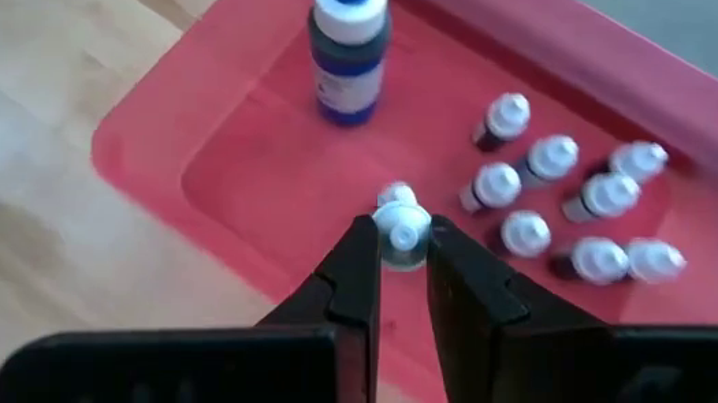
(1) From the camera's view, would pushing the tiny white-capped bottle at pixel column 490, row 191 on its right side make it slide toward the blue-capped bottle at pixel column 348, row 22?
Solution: yes
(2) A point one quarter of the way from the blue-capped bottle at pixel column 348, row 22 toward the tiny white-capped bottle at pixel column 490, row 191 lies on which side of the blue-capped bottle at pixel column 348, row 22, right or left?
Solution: right
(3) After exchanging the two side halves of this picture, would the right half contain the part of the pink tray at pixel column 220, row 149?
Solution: yes
